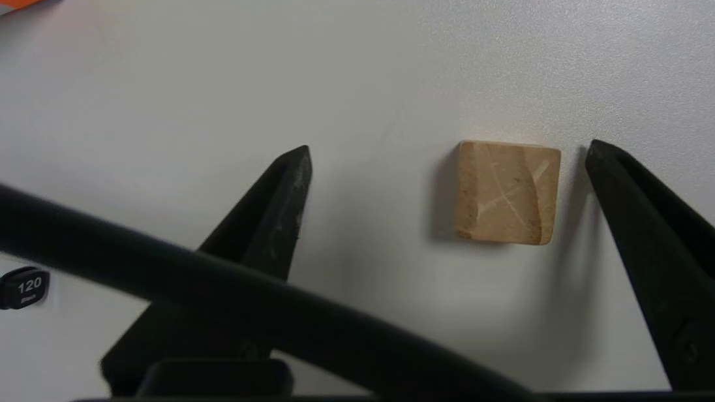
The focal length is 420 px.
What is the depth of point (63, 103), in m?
0.144
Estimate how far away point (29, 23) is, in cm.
14.2
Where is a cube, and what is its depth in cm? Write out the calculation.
Location: (507, 191)
Endpoints: (456, 189), (556, 196)
Size in the image = sqrt((556 - 456)^2 + (196 - 189)^2) = 100 px
Real size: about 2.6 cm
Distance = focal length * real size / size in the image = 420 * 2.6 / 100 = 10.9 cm
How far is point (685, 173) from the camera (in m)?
0.122
